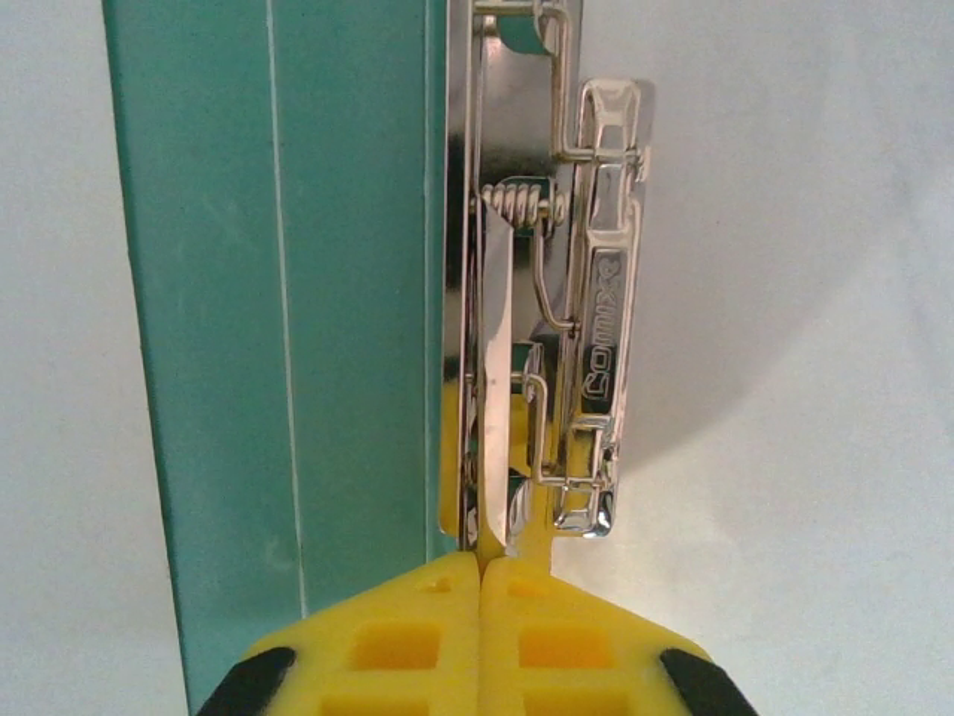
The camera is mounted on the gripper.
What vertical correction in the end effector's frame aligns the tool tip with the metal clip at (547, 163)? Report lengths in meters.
Up by 0.06 meters.
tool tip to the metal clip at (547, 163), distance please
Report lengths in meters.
0.07 meters.
